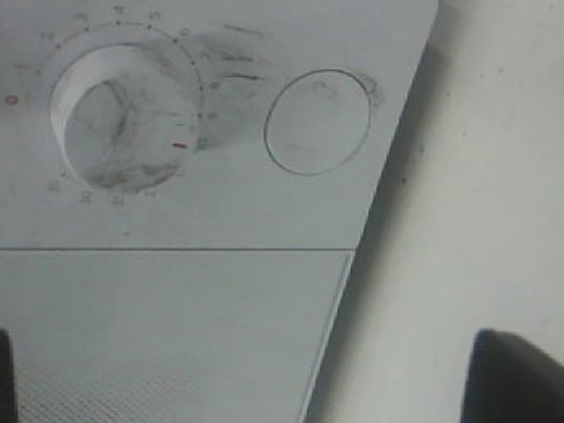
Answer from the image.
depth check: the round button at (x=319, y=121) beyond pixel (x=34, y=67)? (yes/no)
Yes

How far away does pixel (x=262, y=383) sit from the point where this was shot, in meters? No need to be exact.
0.30 meters

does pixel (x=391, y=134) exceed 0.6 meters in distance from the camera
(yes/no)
No

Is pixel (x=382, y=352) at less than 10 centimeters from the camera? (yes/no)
No

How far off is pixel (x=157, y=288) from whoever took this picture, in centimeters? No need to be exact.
26 centimeters

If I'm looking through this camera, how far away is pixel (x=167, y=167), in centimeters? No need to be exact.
22 centimeters

